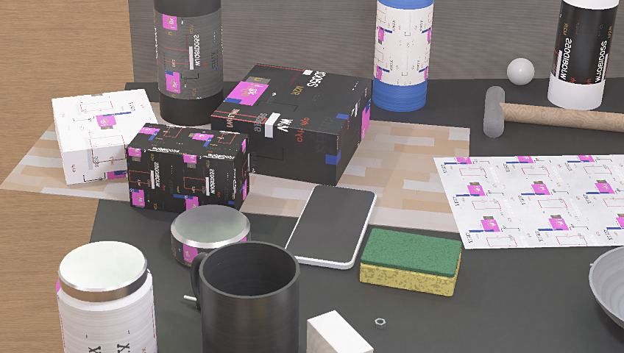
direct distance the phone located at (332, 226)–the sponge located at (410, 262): 12.7 cm
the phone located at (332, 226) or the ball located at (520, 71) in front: the phone
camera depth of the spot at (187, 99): 134.8 cm
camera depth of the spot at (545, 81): 151.9 cm
